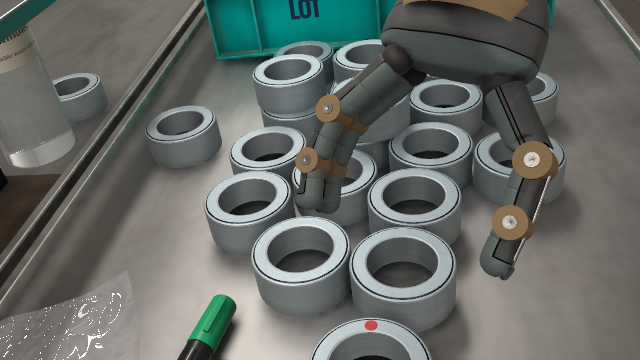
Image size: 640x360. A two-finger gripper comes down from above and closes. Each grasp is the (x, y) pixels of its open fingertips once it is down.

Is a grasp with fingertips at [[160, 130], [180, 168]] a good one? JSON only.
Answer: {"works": true}

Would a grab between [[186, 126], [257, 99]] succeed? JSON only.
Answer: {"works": false, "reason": "finger_hits_object"}

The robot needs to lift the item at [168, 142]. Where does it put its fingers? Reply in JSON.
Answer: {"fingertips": [[140, 155], [230, 130]]}

